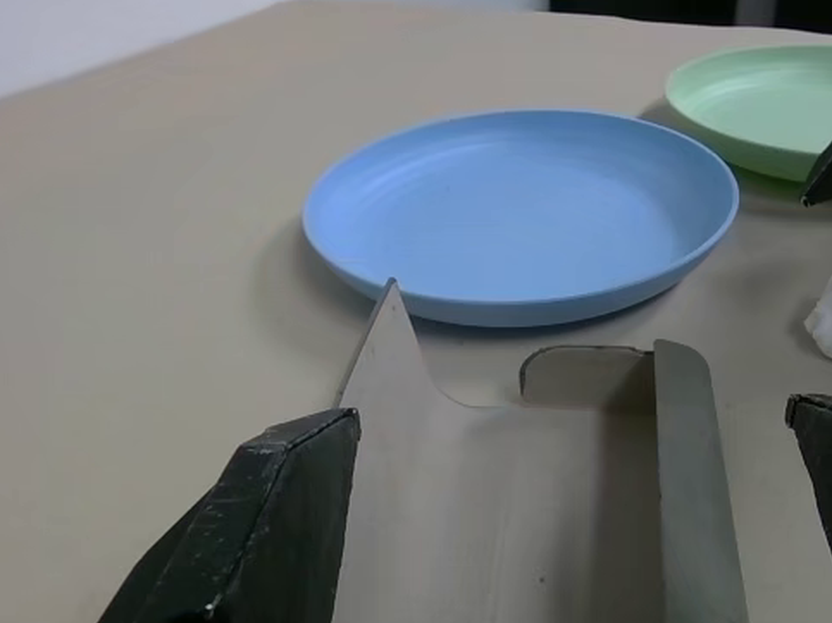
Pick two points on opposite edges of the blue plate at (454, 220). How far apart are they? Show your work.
Actual size ≈ 17.6 cm
Endpoints: (302, 220), (734, 220)
Size in pixels = 734 − 302 = 432 px
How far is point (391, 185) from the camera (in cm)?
34.6
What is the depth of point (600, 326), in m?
0.25
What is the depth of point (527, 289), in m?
0.27
